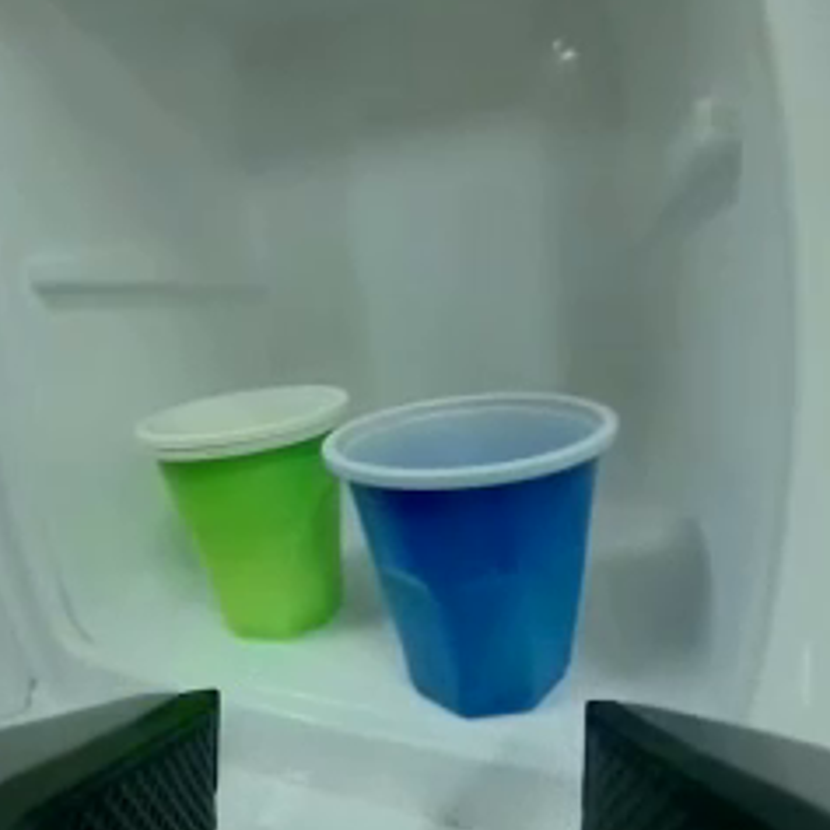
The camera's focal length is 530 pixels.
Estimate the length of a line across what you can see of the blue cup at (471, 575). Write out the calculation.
Actual size: about 9.8 cm
Endpoints: (471, 397), (471, 716)
Size in the image = 716 - 397 = 319 px
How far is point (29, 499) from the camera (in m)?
0.176
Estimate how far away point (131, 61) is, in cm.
20.3
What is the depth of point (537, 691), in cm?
13.6
